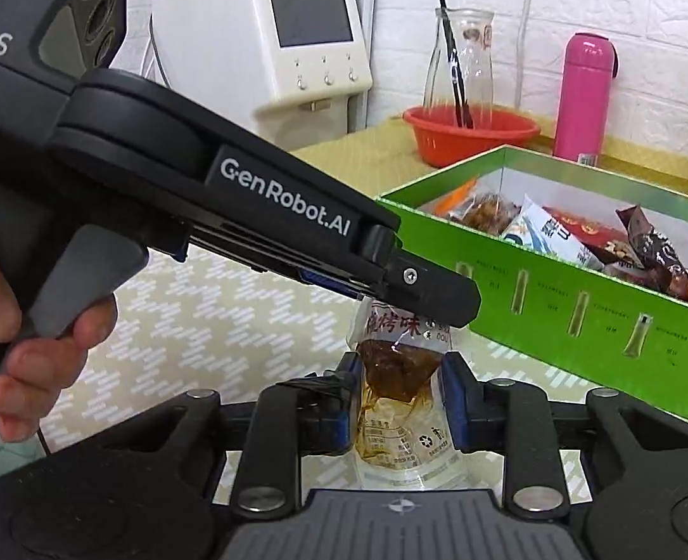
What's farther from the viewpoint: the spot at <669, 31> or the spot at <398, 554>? the spot at <669, 31>
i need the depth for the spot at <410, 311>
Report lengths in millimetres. 142 mm
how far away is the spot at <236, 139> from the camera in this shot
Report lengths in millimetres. 91 mm
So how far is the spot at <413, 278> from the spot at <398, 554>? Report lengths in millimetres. 98 mm
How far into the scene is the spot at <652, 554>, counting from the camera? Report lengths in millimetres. 40 mm
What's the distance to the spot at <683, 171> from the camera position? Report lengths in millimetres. 489 mm
